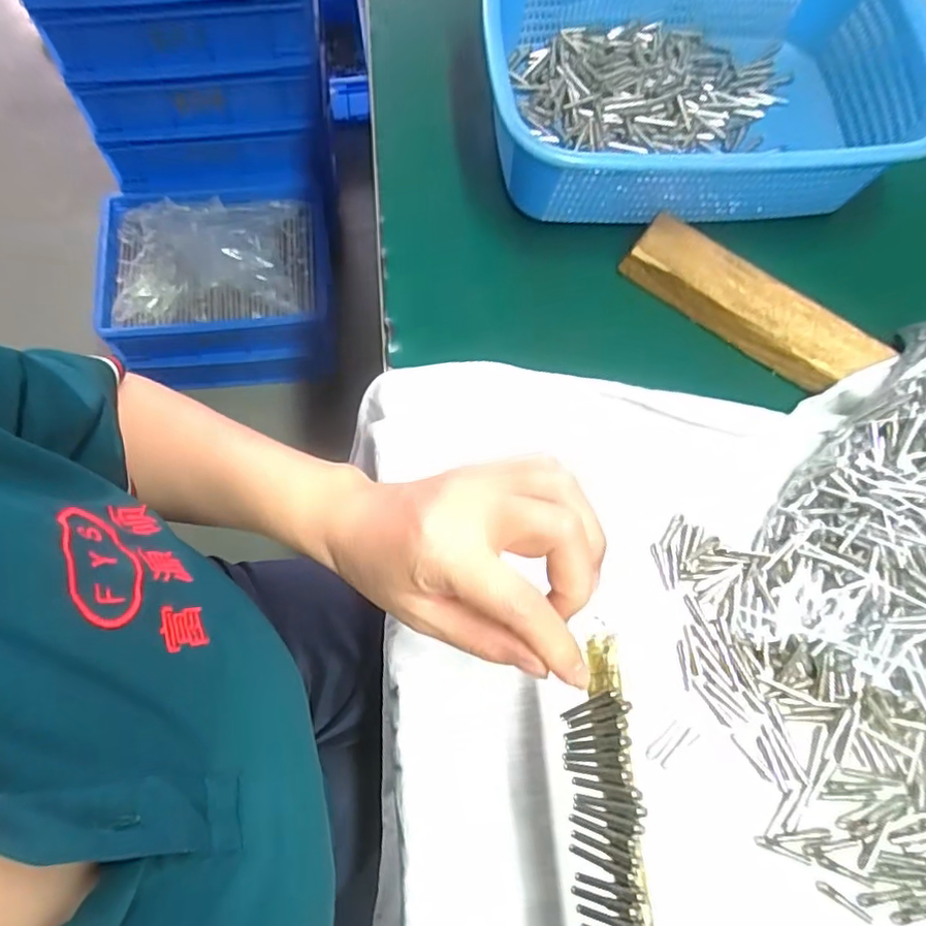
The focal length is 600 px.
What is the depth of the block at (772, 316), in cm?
39.2
